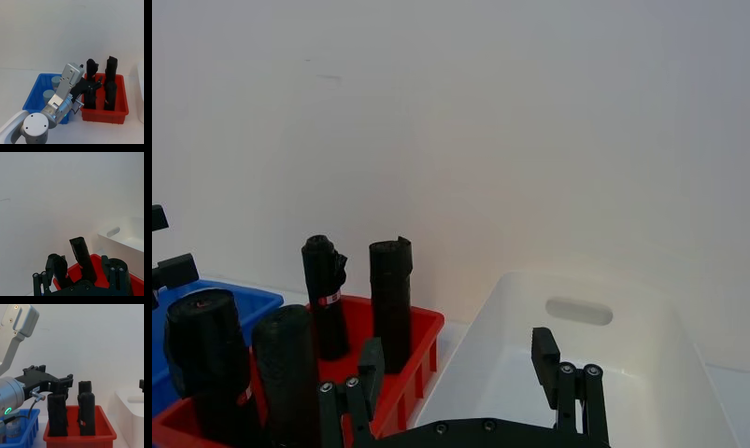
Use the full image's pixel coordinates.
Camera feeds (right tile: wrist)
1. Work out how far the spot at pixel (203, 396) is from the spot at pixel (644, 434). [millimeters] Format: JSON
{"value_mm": 408}
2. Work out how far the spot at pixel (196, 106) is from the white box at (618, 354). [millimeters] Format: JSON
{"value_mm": 720}
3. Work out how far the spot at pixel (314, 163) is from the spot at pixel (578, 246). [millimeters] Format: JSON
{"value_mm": 396}
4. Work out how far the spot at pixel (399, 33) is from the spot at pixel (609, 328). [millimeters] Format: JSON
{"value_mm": 444}
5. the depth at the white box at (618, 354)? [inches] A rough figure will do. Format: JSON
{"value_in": 17}
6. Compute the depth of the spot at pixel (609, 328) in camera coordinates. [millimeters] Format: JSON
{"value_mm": 439}
